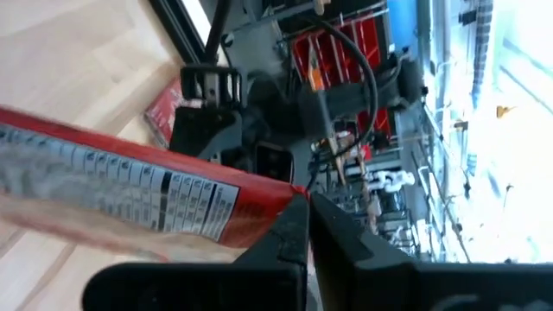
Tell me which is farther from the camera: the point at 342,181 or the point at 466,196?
the point at 466,196

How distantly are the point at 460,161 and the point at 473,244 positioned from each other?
1354 millimetres

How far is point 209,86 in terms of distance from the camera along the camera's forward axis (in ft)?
0.792

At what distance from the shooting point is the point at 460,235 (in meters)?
4.466

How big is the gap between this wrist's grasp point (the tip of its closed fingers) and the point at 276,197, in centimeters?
1.2

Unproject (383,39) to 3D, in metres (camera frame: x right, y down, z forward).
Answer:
(1.469, -1.661, 3.929)

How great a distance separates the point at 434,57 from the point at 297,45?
2.428 meters

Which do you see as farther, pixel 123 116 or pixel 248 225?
pixel 123 116

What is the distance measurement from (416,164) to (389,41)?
216.9cm

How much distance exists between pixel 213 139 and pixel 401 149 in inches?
205.26

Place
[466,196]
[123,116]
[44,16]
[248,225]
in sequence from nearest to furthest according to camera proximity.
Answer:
[248,225], [44,16], [123,116], [466,196]

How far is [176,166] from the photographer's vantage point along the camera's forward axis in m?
0.116

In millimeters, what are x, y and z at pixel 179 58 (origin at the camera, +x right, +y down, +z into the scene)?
(-185, -184, 521)

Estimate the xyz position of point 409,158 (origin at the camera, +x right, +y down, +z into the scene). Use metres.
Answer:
(2.308, 0.021, 4.957)

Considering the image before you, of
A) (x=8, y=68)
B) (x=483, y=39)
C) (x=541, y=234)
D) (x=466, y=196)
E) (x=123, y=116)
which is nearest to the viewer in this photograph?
(x=8, y=68)

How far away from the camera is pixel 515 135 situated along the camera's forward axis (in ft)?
12.612

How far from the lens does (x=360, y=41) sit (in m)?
3.910

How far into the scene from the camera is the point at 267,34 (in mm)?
3554

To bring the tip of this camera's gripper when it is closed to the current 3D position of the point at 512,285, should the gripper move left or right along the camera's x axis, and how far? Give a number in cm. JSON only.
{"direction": "right", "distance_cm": 1.9}

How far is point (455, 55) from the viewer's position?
4351mm

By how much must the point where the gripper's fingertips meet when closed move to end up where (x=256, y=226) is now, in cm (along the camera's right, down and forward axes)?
(-2.0, 0.9, 0.4)

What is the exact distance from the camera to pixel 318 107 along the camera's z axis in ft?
1.001

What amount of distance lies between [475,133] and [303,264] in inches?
214.61

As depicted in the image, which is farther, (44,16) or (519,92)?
(519,92)

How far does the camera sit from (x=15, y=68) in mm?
269

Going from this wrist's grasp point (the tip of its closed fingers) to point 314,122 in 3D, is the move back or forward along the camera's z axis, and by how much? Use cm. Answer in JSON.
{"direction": "forward", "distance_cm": 19.6}

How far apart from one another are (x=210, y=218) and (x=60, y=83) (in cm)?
30.4
